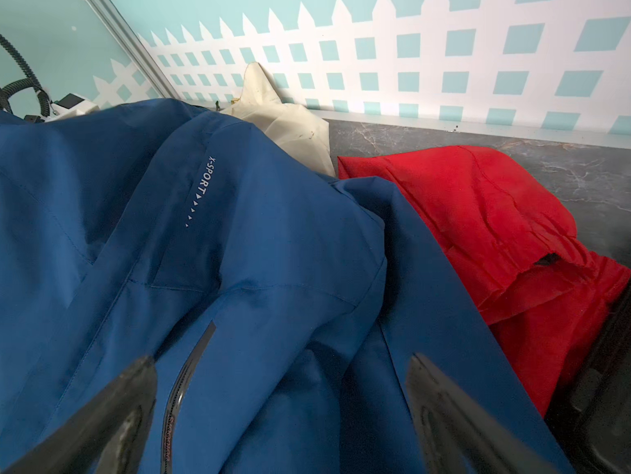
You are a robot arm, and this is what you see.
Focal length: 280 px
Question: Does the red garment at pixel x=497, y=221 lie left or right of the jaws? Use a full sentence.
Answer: In the photo, the red garment at pixel x=497, y=221 is found to the right of the gripper.

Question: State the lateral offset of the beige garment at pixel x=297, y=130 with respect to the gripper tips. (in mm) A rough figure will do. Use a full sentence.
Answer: The left-right offset of the beige garment at pixel x=297, y=130 with respect to the end effector is 21 millimetres right.

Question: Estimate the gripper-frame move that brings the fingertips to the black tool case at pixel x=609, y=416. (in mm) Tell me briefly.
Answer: You'd move 197 millimetres right, 86 millimetres down and 39 millimetres forward.

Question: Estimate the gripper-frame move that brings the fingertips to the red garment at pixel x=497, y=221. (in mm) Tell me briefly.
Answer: It's 186 millimetres right, 21 millimetres down and 153 millimetres forward.

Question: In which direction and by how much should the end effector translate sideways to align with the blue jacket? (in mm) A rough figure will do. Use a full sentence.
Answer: The arm's lateral step to align the jaws with the blue jacket is 93 millimetres left.

